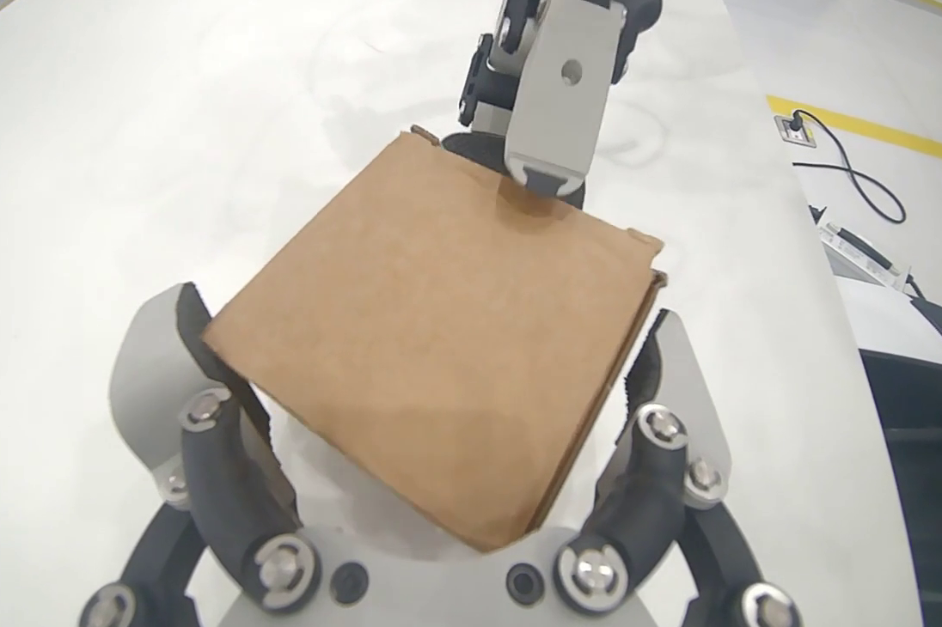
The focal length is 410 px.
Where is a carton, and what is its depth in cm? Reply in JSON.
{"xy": [434, 298], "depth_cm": 9.6}
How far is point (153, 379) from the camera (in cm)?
7.8
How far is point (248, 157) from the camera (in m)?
0.224
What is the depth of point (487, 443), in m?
0.083
